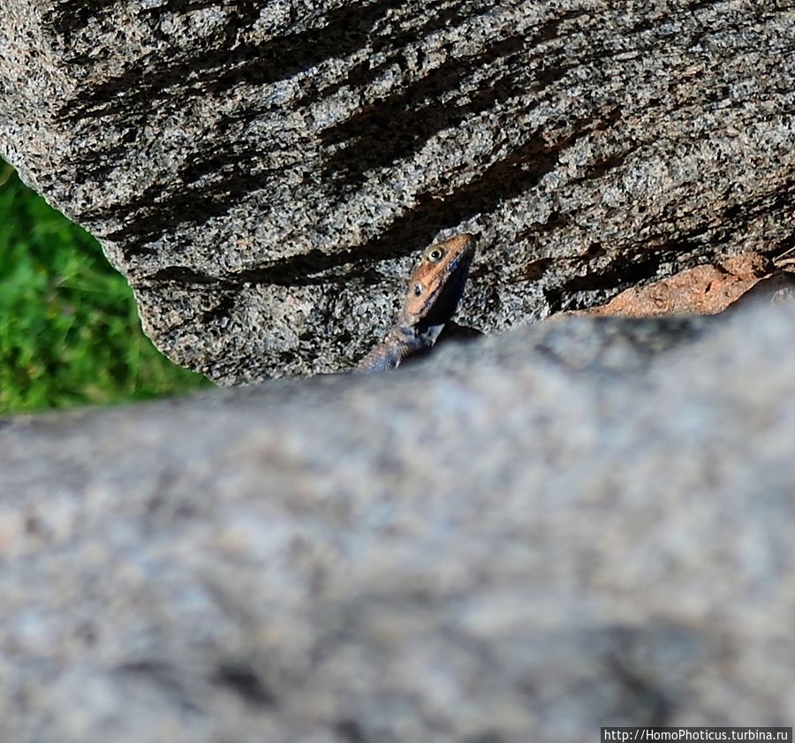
How far is the lizard from where the picture was taken? Reply in plain English. That's 0.466 m.
